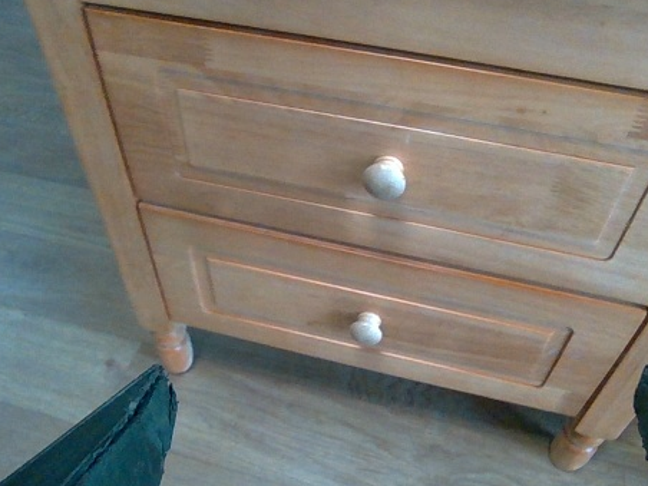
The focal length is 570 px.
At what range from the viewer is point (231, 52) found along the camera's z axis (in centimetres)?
32.4

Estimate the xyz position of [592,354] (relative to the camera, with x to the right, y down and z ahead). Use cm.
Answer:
(19.9, 8.3, 41.3)

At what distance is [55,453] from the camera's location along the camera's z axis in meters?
0.07

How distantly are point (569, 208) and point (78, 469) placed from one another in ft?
1.04

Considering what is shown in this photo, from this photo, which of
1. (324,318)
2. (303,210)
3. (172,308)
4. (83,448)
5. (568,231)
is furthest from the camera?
(172,308)

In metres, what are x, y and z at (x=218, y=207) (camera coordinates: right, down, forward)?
(-0.075, -0.026, 0.414)

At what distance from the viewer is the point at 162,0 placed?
0.31 metres

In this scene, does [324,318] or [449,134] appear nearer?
[449,134]

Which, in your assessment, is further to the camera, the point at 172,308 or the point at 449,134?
the point at 172,308

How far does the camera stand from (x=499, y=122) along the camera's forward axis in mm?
306

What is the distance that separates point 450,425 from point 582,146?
14.60 inches

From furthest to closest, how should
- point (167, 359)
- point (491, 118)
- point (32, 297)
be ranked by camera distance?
1. point (32, 297)
2. point (167, 359)
3. point (491, 118)

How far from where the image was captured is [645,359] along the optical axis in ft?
1.31

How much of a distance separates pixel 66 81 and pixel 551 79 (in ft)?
0.96

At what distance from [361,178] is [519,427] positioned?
0.37 m

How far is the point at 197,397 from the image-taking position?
0.61 meters

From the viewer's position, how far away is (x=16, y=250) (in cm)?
76.4

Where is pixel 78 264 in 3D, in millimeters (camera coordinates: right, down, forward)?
(-316, 28, 745)

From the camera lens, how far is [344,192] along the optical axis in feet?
1.22

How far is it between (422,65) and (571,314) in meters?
0.21

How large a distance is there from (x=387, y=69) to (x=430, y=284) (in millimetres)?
165

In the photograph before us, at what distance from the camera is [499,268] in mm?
380

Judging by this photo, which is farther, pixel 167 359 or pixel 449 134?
pixel 167 359
